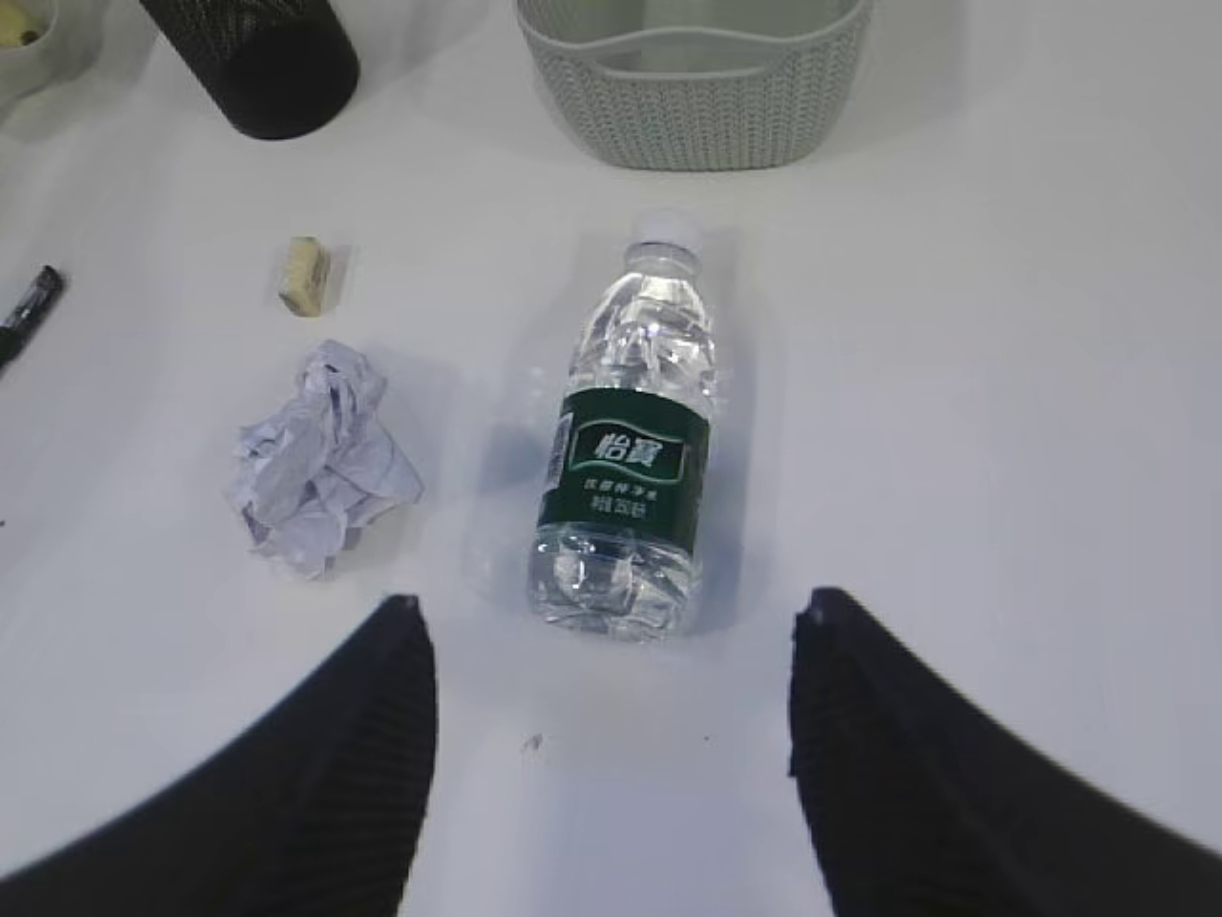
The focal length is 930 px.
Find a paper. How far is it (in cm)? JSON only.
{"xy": [319, 467], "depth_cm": 37.0}
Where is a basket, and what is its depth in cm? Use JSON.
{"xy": [669, 85], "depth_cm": 38.3}
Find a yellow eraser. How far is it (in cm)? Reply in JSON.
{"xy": [308, 266], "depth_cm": 44.5}
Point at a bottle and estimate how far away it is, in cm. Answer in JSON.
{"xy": [613, 568], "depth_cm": 32.6}
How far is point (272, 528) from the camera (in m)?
0.360
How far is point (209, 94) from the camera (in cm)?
53.2
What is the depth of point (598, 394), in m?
0.352
